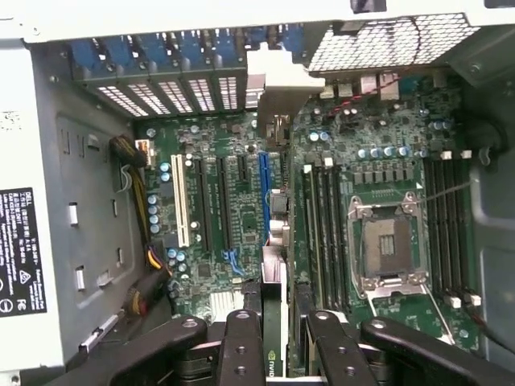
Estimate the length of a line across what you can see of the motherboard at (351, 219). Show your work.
Actual size ~ 31.6 cm
Edges: (151, 232), (470, 212)
Size in pixels = sqrt((470 - 151)**2 + (232 - 212)**2) = 320 px
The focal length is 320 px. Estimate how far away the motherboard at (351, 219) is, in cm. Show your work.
Depth = focal length * actual size / size in pixels = 320 * 31.6 / 320 = 31.6 cm
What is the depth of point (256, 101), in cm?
27.8
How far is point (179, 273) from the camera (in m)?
0.305
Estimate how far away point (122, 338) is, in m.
0.202
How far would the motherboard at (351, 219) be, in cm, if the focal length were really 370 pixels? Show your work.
Depth = focal length * actual size / size in pixels = 370 * 31.6 / 320 = 36.5 cm
